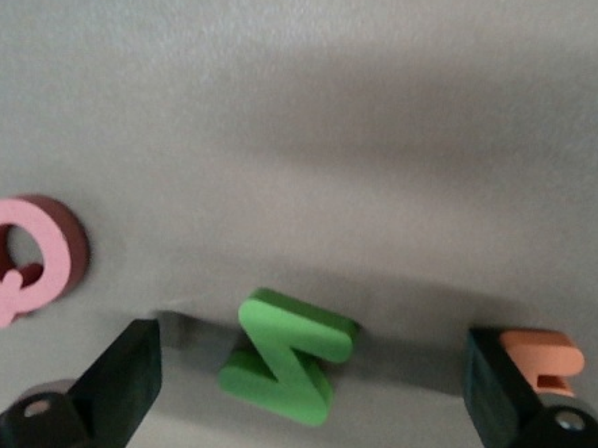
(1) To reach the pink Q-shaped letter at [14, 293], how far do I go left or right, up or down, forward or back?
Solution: Left 8.2 centimetres, up 2.5 centimetres, back 1.9 centimetres.
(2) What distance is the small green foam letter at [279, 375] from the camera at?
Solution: Approx. 14.0 centimetres.
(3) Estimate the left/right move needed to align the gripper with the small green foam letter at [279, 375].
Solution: Left 0.8 centimetres.
